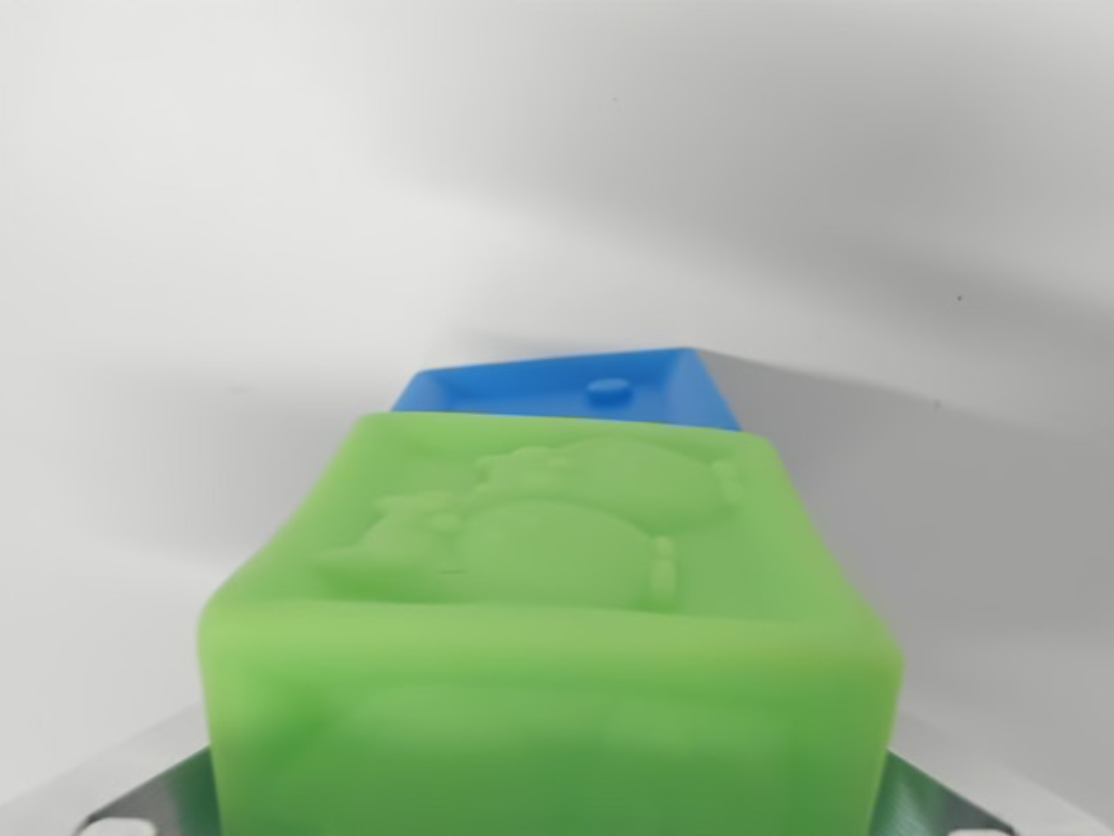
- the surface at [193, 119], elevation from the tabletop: 0.0 centimetres.
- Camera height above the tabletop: 16.3 centimetres.
